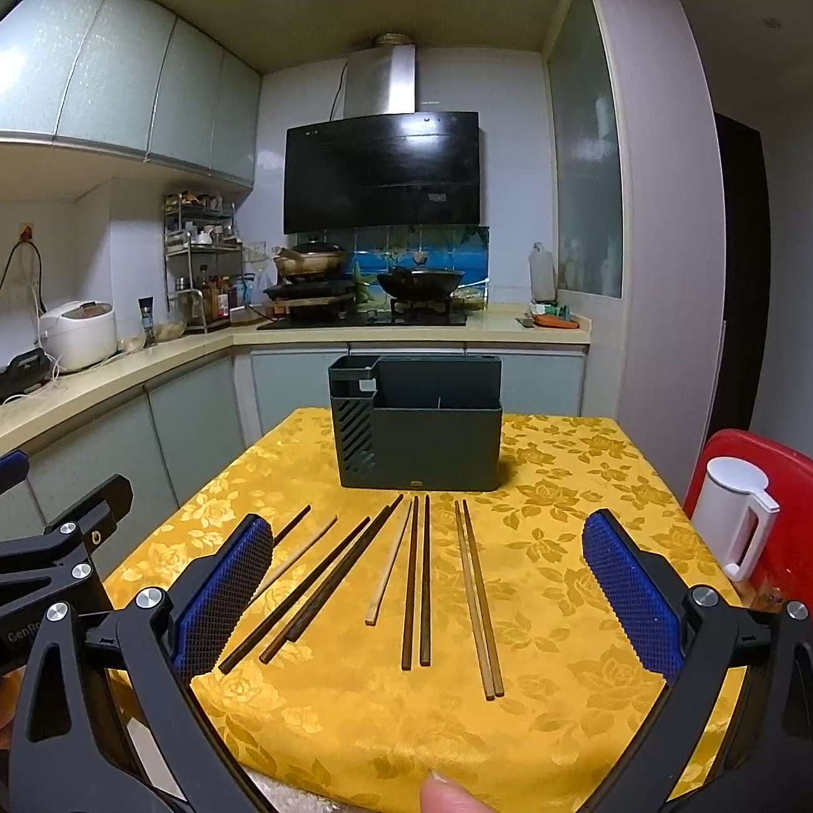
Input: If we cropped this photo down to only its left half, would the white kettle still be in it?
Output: no
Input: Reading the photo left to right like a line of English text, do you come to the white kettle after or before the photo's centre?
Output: after
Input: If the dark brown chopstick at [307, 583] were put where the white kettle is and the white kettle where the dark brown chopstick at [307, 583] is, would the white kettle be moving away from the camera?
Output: no
